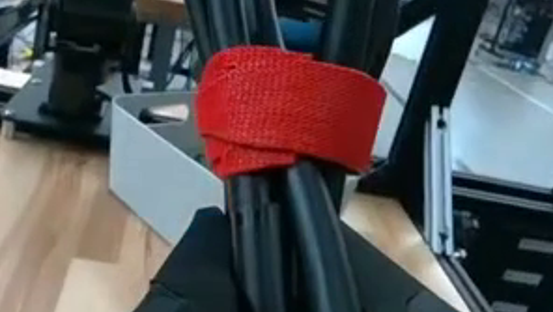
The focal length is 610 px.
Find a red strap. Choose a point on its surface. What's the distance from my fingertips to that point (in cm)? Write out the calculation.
Where the fingertips would meet: at (288, 245), depth ≈ 11.0 cm
Red strap: at (288, 107), depth ≈ 8.6 cm
Ahead = object depth - fingertip depth = 8.6 - 11.0 = -2.4 cm
Right of the fingertips ≈ -0.2 cm
Down from the fingertips ≈ -2.4 cm
Distance = √(ahead² + right² + down²) = √((-2.4)² + (-0.2)² + (-2.4)²) = 3.4 cm
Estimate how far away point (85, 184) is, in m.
0.56
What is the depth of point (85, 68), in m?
0.62
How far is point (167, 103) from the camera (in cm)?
60.3
